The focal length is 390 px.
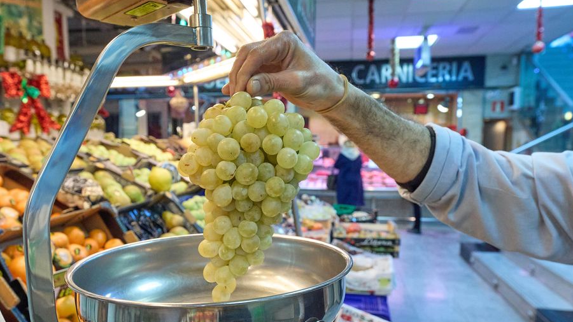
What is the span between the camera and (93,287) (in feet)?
2.07

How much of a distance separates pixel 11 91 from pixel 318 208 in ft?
9.84

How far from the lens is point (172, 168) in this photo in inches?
112

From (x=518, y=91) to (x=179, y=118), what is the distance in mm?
8064

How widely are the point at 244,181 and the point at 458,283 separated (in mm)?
4914

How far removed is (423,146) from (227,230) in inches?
33.5

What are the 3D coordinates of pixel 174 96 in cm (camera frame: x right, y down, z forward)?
(-135, -77, 458)

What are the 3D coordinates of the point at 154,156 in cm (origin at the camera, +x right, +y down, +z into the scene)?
(-115, -4, 332)

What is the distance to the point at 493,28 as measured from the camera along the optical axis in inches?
285

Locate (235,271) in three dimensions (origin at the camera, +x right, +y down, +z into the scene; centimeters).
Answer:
(-8, 18, 63)

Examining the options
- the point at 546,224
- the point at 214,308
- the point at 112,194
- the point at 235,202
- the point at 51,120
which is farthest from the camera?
the point at 51,120

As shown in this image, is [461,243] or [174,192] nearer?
[174,192]

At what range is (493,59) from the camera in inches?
367

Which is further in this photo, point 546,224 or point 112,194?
point 112,194

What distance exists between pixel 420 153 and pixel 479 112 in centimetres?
940

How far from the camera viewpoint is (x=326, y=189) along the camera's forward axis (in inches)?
302

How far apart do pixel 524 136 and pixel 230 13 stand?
869 centimetres

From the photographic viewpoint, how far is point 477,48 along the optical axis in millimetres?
8725

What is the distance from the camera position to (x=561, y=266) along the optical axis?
4.27m

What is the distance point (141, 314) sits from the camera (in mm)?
453

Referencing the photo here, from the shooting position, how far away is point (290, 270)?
0.78m

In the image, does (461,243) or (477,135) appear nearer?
(461,243)

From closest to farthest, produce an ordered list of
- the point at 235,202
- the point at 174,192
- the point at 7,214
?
1. the point at 235,202
2. the point at 7,214
3. the point at 174,192
